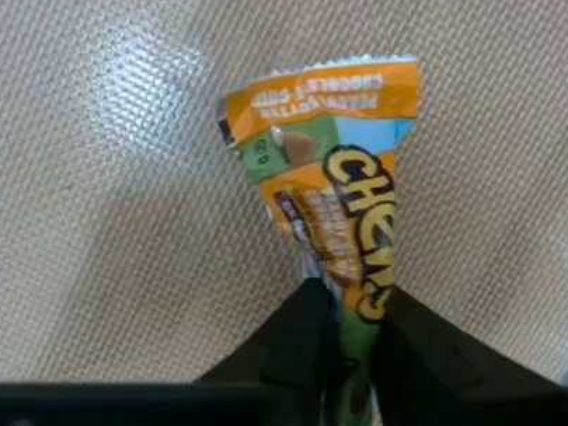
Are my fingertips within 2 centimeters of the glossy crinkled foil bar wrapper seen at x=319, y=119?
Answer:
No
